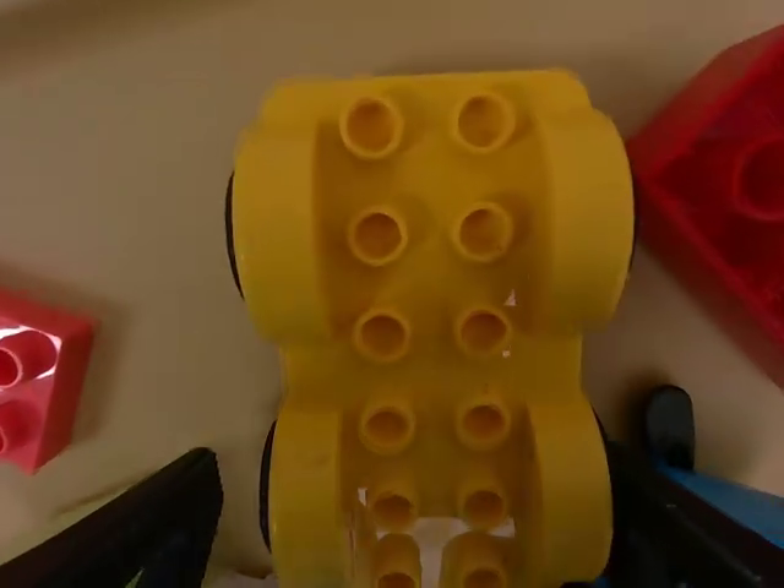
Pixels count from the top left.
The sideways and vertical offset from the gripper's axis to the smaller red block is 3.0 inches to the left and 0.6 inches up.
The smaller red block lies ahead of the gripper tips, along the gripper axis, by 0.4 inches.
